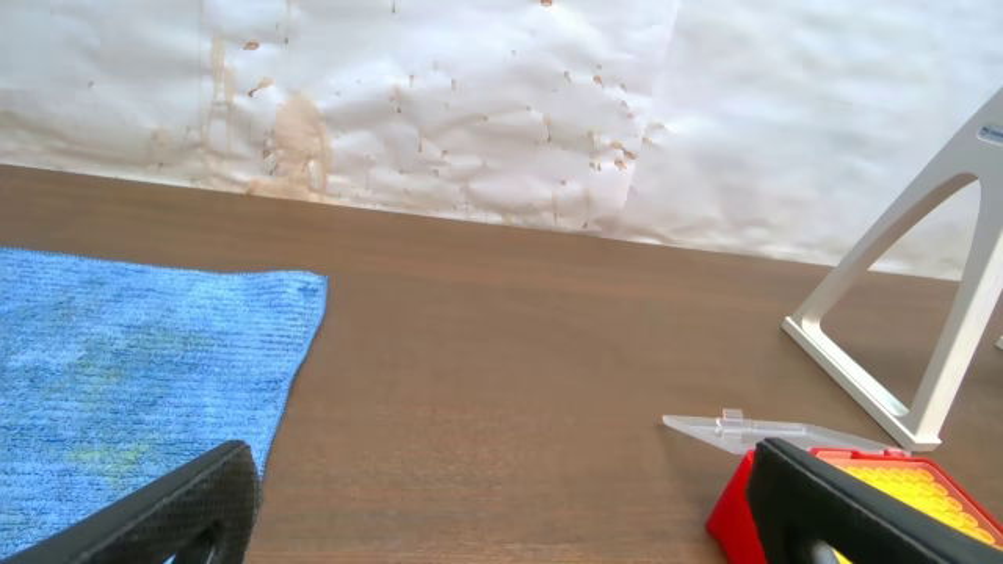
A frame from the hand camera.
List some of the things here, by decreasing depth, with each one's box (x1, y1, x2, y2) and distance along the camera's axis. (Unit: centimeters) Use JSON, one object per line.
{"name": "white plastic stand", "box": [782, 89, 1003, 451], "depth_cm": 36.7}
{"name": "blue cloth", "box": [0, 248, 326, 558], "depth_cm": 31.3}

